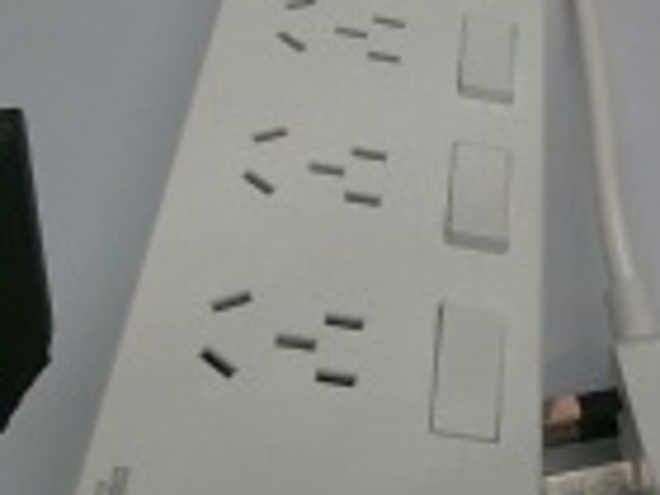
### Distance of the plug at column 652, row 431 relative to the strip at column 355, row 256?
A. 11 cm B. 7 cm C. 17 cm
B

### What distance separates the strip at column 355, row 256 from the camera?
A. 12 cm B. 22 cm
B

### Between the spot at pixel column 157, row 73 and the plug at column 652, row 431, which is at greater depth?
A. the plug at column 652, row 431 B. the spot at pixel column 157, row 73
B

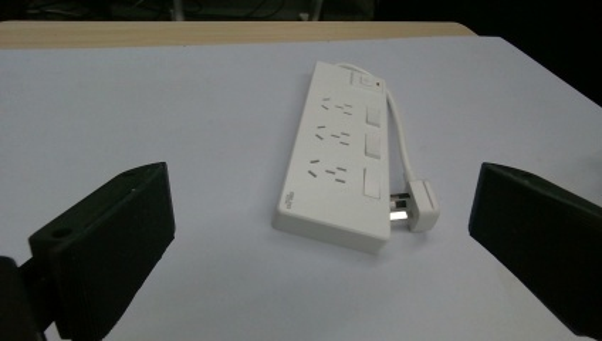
### Distance of the strip at column 337, row 151 relative to the spot at pixel column 156, row 111?
A. 17 cm B. 11 cm C. 40 cm D. 27 cm
A

### What distance separates the strip at column 337, row 151 from the camera?
A. 44 cm B. 27 cm C. 17 cm D. 71 cm
B

### Between the spot at pixel column 483, row 205 and the spot at pixel column 163, row 307, which is at greater depth?
A. the spot at pixel column 163, row 307 B. the spot at pixel column 483, row 205
A

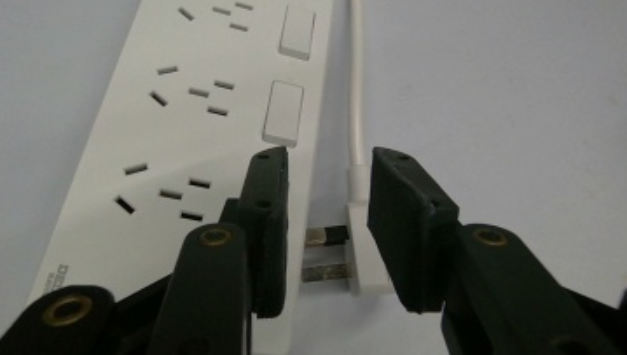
### Distance of the plug at column 362, row 259 relative to the spot at pixel column 25, row 84?
A. 16 cm B. 9 cm
A

### What distance separates the spot at pixel column 523, row 154 from the camera?
A. 21 cm B. 45 cm C. 10 cm D. 5 cm
A

### Between the plug at column 362, row 259 and the spot at pixel column 287, row 46, which is at greater depth?
A. the spot at pixel column 287, row 46 B. the plug at column 362, row 259
A

